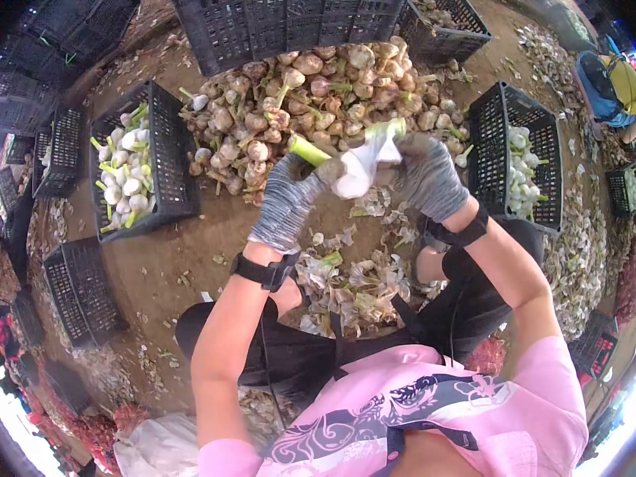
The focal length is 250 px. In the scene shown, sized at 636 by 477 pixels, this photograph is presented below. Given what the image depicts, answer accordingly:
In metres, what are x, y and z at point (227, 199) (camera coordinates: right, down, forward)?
(-0.296, -0.128, 0.752)

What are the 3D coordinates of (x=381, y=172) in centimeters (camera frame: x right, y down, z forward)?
(7.1, -7.5, 26.1)

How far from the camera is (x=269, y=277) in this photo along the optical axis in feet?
0.93

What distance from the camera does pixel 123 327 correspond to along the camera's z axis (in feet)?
2.76

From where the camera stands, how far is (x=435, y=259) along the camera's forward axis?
66.5cm

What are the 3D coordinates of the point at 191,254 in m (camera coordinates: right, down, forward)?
(-0.432, 0.053, 0.754)

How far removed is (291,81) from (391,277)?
23.73 inches

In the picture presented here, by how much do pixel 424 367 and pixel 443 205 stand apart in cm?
23.1

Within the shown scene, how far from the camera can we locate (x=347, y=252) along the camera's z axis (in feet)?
2.47

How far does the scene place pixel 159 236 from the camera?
0.75 m

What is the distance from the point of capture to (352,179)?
0.26m

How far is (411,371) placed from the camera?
291 millimetres

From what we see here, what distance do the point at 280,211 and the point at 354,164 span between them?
97 mm

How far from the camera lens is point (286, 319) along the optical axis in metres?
0.73

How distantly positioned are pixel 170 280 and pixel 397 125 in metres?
0.86

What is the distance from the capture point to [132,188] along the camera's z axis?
52.6 cm
